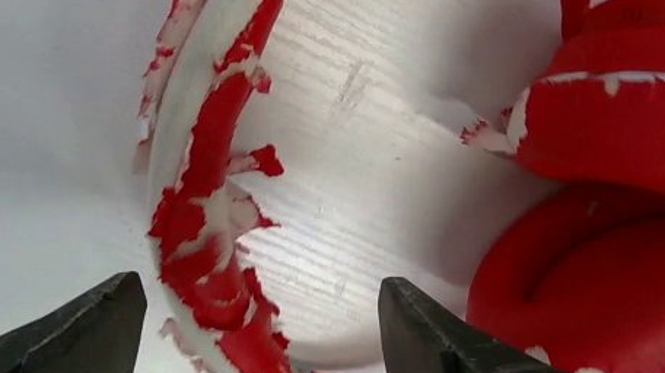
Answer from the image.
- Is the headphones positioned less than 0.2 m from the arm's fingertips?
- yes
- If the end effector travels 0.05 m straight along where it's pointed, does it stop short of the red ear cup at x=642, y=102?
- no
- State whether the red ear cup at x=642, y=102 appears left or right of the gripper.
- right
